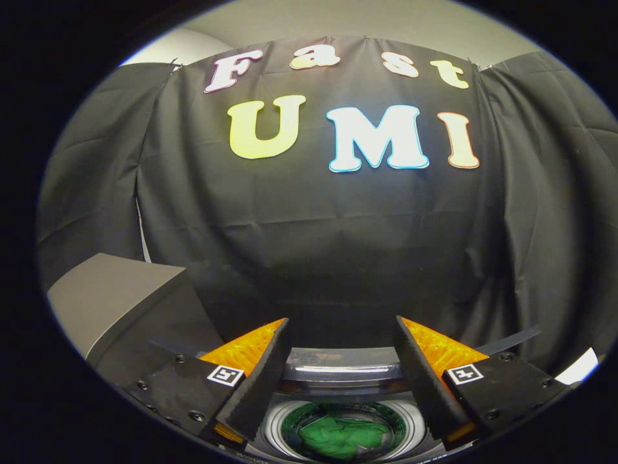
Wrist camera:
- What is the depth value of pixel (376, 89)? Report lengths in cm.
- Roughly 64.1 cm from the viewpoint.
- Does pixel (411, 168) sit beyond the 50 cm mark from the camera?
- Yep.
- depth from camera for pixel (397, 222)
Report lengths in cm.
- 71.0 cm from the camera.
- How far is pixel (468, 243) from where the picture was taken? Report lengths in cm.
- It's about 70.0 cm away.
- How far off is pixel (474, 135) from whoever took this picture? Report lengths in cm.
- 59.9 cm.
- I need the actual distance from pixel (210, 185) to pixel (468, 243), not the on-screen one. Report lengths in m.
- Approximately 1.091 m.
